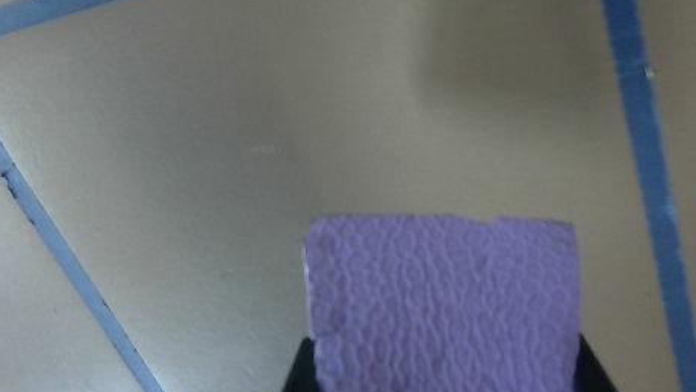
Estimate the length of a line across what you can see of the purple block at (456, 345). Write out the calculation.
True size: about 5.5 cm
Edge pixels: (316, 345), (577, 345)
Size in pixels = 577 - 316 = 261 px
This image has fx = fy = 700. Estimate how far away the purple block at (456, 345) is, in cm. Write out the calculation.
Depth = focal length * true size / size in pixels = 700 * 5.5 / 261 = 14.8 cm
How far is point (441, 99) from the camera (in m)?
0.234
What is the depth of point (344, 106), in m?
0.239
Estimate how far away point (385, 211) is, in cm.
25.8
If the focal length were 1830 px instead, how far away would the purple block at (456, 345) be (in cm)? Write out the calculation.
Depth = focal length * true size / size in pixels = 1830 * 5.5 / 261 = 38.6 cm
